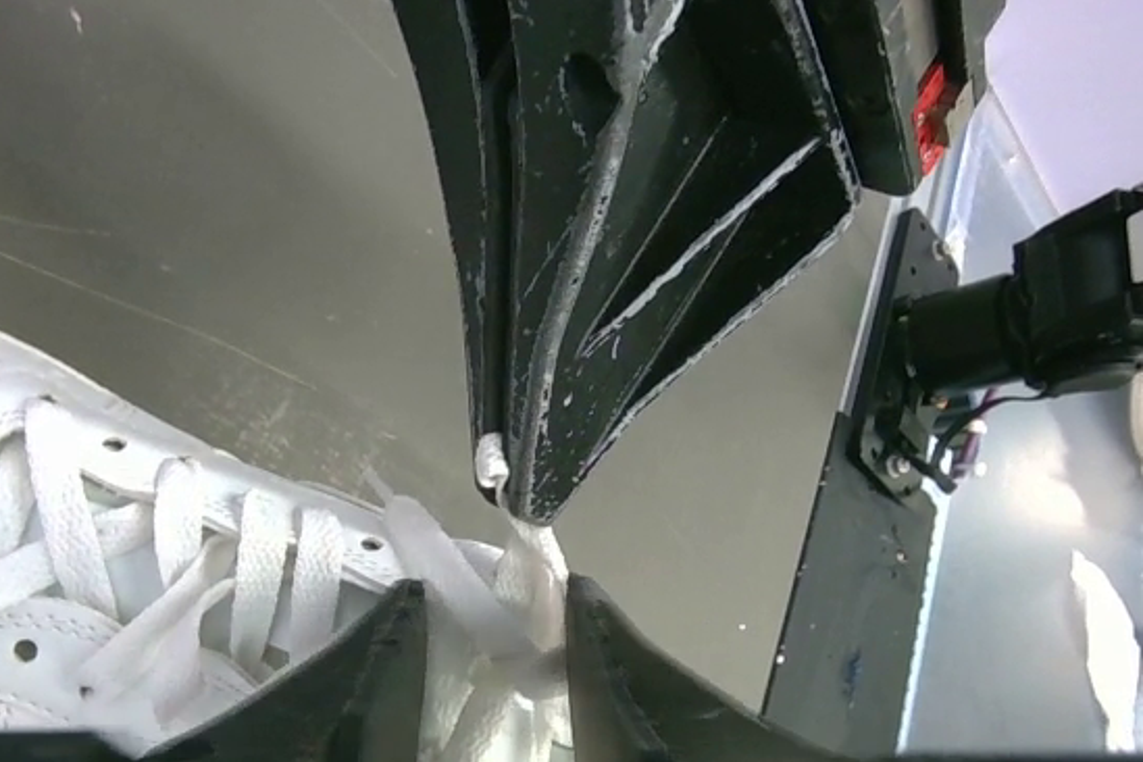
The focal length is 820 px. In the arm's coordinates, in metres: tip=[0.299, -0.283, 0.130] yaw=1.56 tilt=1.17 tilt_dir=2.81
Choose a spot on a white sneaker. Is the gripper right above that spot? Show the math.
White sneaker: at (40, 559)
Going straight down, the gripper lands at: (492, 597)
Offset right in the picture: about -0.070 m
Offset up in the picture: about 0.006 m
Picture right, in the arm's axes = (cos(yaw), sin(yaw)) = (cos(1.56), sin(1.56)) = (0.011, 1.000)
Picture up, in the arm's axes = (-sin(yaw), cos(yaw)) = (-1.000, 0.011)
Move = offset right * picture right + offset up * picture up = -0.070 * (0.011, 1.000) + 0.006 * (-1.000, 0.011) = (-0.007, -0.070) m
New position = tip + move = (0.299, -0.283) + (-0.007, -0.070) = (0.292, -0.353) m
Distance to move = sqrt((-0.007)^2 + (-0.070)^2) = 0.070 m
Lined up (within 0.02 m)? 0.070 >= 0.02, so no
